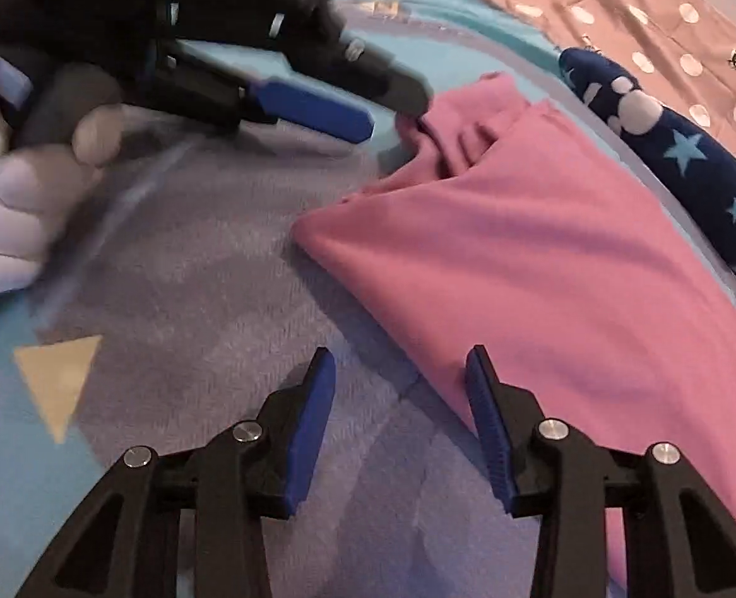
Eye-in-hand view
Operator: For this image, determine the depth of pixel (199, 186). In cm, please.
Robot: 13.1
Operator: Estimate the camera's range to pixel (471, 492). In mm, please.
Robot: 106
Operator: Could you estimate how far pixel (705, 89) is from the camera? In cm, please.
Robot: 58.5
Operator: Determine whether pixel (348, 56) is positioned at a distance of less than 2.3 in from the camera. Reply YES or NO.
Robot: NO.
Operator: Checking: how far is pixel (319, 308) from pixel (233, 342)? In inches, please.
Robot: 1.2
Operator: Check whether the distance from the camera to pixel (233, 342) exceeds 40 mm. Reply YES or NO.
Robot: YES.
